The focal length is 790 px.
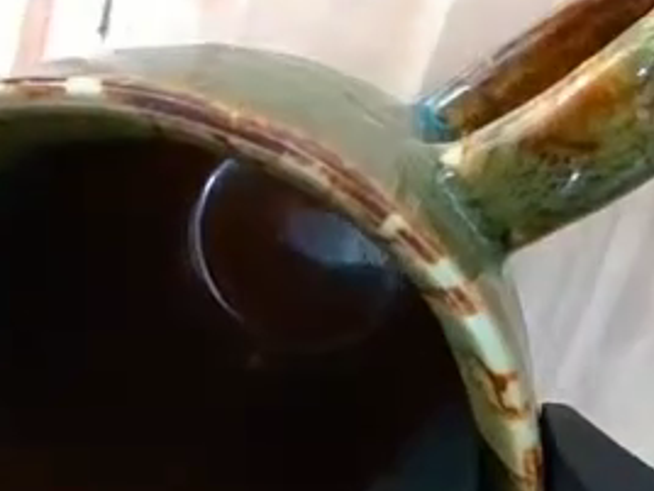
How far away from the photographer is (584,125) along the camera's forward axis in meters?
0.093

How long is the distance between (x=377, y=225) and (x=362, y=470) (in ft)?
0.265

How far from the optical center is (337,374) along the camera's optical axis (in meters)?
0.165

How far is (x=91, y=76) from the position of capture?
80 mm

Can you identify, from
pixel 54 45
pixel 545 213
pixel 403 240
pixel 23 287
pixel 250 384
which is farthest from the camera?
pixel 54 45

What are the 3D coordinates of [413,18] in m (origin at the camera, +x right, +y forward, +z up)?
(0.022, 0.195, 0.055)

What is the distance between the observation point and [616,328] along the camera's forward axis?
0.200 meters

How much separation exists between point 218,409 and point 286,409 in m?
0.013

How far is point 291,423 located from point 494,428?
81 millimetres

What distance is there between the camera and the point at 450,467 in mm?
81

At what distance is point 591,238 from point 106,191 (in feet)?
0.382

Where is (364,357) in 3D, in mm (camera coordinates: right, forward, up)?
(8, 165, -24)

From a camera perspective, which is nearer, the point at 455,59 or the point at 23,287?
the point at 23,287

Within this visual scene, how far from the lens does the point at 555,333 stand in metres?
0.204

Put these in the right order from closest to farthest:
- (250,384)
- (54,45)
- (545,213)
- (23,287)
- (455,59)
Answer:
(545,213) < (23,287) < (250,384) < (455,59) < (54,45)

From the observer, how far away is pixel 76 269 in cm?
14.9

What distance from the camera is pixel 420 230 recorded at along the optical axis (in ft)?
0.250

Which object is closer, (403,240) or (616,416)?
(403,240)

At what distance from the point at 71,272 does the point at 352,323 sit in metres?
0.055

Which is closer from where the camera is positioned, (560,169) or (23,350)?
(560,169)

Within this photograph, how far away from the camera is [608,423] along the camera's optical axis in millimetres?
207

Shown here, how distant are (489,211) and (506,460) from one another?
0.104 feet

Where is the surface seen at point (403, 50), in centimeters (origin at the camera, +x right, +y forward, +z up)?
(2.0, 19.7, 4.8)
